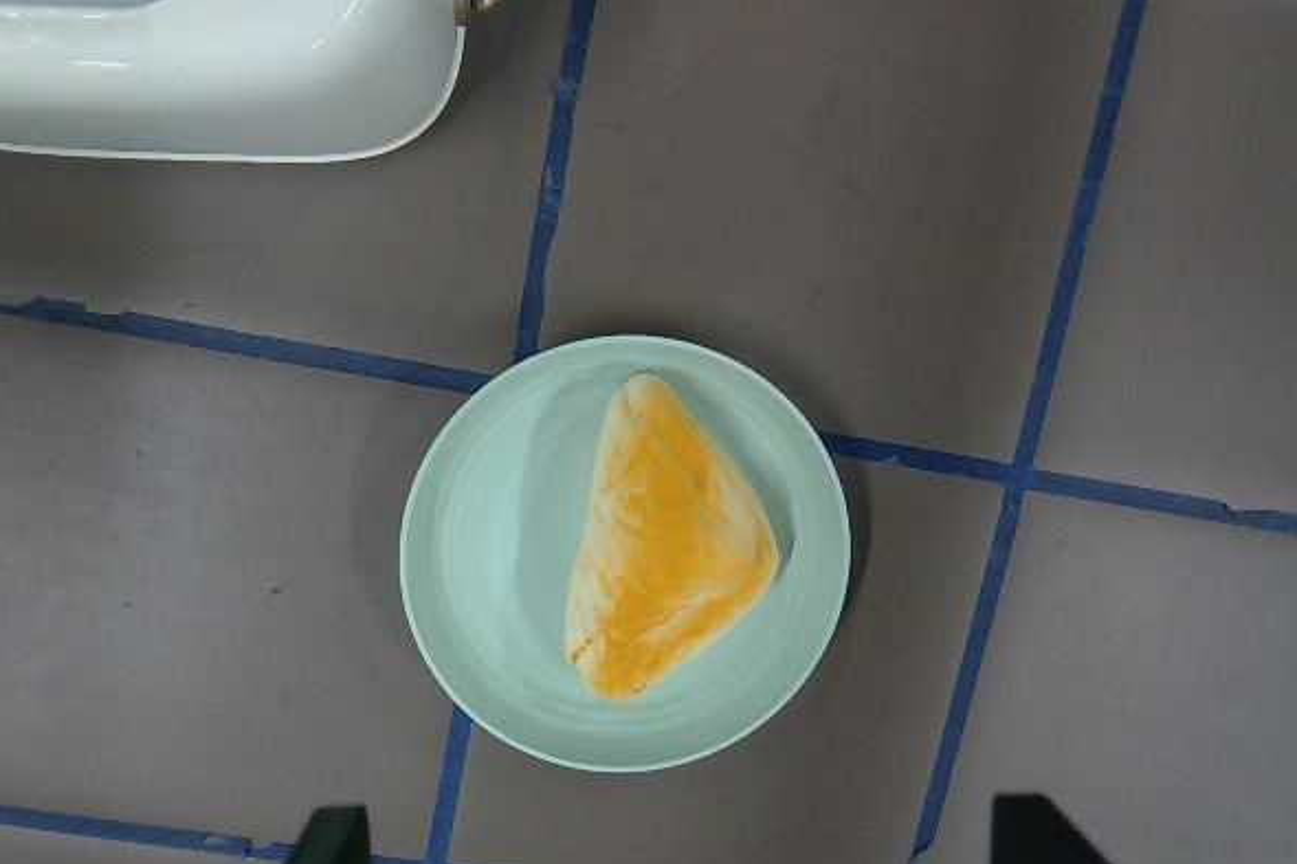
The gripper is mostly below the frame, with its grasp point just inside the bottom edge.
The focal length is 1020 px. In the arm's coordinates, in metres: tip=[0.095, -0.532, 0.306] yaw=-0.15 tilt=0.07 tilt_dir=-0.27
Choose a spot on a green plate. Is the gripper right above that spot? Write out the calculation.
Green plate: pixel (493, 519)
Going straight down, the gripper lands at: (587, 522)
Offset right in the picture ~ -0.041 m
Offset up in the picture ~ -0.002 m
Picture right, in the arm's axes = (cos(yaw), sin(yaw)) = (cos(-0.15), sin(-0.15)) = (0.989, -0.149)
Picture up, in the arm's axes = (-sin(yaw), cos(yaw)) = (0.149, 0.989)
Move = offset right * picture right + offset up * picture up = -0.041 * (0.989, -0.149) + (-0.002) * (0.149, 0.989) = (-0.041, 0.004) m
Target = tip + move = (0.095, -0.532) + (-0.041, 0.004) = (0.054, -0.528) m
Length of the move = sqrt((-0.041)**2 + 0.004**2) = 0.041 m
Lined up (within 0.02 m)? 0.041 >= 0.02, so no
